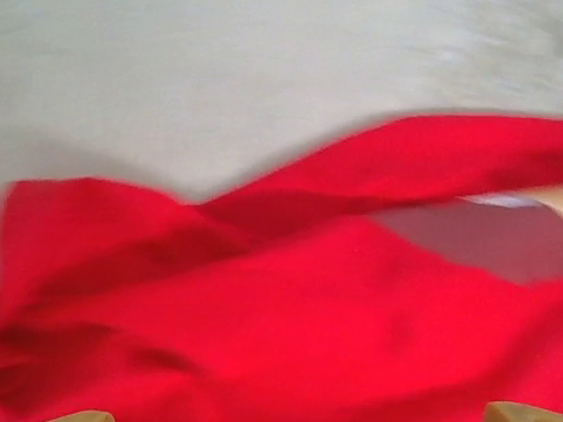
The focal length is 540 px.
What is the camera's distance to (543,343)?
9.64 inches

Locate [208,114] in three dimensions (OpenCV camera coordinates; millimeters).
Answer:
(-34, -45, 251)

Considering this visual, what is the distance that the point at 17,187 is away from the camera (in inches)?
8.51

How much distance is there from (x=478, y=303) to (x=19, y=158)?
208mm

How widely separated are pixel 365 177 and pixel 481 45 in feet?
0.412

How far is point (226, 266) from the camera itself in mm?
212

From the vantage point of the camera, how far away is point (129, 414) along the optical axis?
0.618 feet

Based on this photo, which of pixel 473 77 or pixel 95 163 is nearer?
pixel 95 163

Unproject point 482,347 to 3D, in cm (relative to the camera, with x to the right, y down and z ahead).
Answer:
(9.1, 6.2, 23.7)

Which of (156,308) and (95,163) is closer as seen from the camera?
(156,308)

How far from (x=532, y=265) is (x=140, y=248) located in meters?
0.180

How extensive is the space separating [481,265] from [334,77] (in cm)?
11.9

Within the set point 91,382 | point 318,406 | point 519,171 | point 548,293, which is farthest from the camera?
point 519,171

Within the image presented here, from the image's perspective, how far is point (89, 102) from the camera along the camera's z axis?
233mm

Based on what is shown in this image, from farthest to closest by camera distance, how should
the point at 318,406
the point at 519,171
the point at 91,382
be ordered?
the point at 519,171, the point at 318,406, the point at 91,382

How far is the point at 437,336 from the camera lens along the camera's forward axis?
23.1 cm

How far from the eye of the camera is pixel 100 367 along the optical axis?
188mm

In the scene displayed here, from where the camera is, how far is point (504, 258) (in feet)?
0.814

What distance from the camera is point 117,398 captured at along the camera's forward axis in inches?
7.36

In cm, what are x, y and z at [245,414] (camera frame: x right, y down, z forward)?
(-1.4, 8.0, 20.7)

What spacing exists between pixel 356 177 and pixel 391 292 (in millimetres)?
60

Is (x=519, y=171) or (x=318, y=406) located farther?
(x=519, y=171)

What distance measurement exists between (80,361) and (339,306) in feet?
0.334
